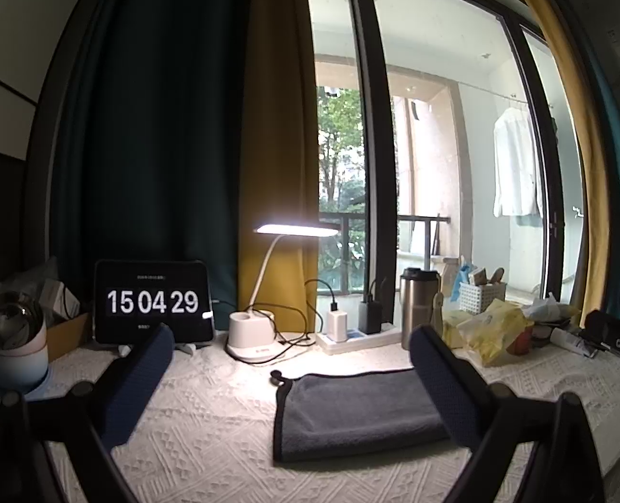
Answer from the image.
Could you estimate how far the white desk lamp @ (250,329) is from the camera?
0.546 meters
camera to the cylindrical brushed-steel tumbler @ (418,306) distance pls
0.547 meters
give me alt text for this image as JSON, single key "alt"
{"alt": "Two dark gripper fingers over a table with a grey cloth, a lit lamp, a screen showing the time and a metal tumbler by a window"}
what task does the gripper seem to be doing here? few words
Probably folding or handling a grey cloth
What's the depth of point (471,114) in this frame?
2.126 meters
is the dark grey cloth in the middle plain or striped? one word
Plain
Where along the depth axis is the tablet @ (154,303), counting from the camera?
0.520 meters
